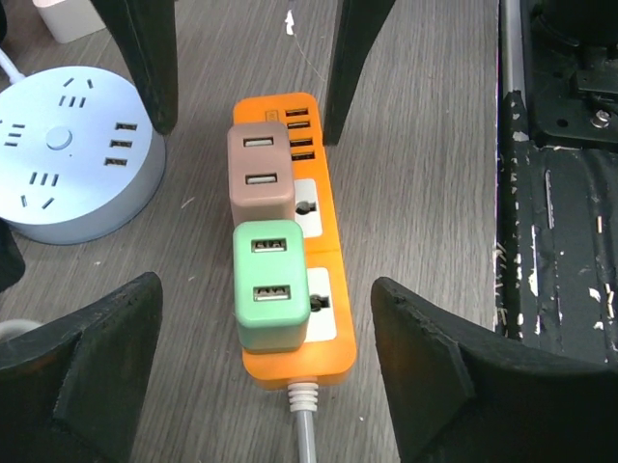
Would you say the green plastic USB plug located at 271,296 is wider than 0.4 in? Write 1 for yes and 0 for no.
1
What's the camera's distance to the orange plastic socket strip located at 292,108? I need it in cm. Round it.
~24 cm
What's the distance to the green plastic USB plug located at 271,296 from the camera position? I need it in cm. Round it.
~14 cm
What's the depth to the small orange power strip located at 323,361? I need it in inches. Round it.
~7 in
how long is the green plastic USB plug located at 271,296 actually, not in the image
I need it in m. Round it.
~0.05 m
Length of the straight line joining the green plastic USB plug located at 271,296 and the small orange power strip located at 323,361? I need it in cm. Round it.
~5 cm
